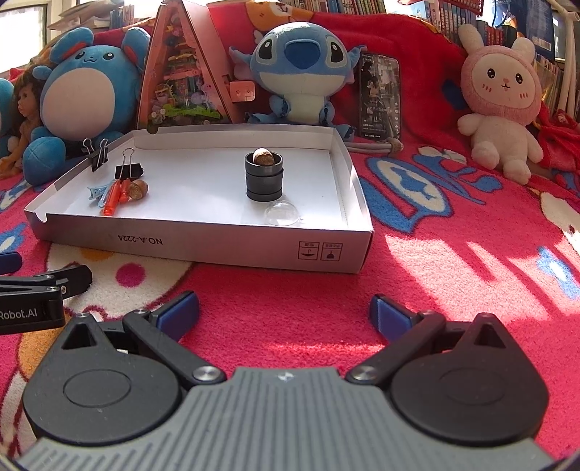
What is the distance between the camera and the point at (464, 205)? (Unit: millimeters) 248
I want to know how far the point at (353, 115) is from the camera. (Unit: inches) 16.4
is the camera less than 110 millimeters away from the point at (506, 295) no
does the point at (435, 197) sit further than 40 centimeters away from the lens no
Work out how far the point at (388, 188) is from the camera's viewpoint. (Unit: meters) 0.266
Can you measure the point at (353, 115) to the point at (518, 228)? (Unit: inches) 12.3
